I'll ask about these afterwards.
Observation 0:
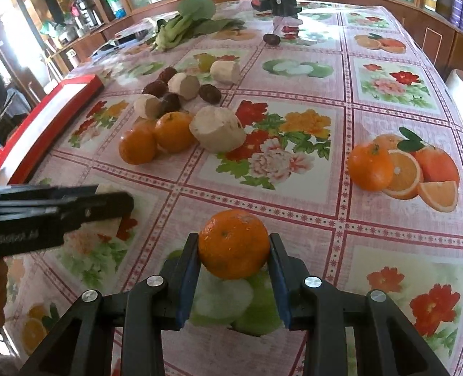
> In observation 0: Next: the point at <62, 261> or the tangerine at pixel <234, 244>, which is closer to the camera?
the tangerine at pixel <234, 244>
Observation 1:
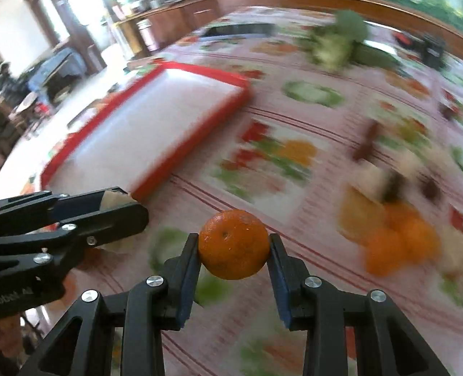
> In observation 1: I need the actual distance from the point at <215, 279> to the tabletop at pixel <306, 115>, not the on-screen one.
19.6 cm
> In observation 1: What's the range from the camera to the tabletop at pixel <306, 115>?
23.5 cm
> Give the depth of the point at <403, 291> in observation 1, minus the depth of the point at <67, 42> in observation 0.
-102.5 cm
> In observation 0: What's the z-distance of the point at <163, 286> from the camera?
7.5 cm
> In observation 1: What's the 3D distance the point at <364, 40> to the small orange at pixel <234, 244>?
41.7 cm
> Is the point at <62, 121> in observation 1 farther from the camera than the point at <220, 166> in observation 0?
yes
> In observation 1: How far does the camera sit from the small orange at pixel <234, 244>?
9.8 cm
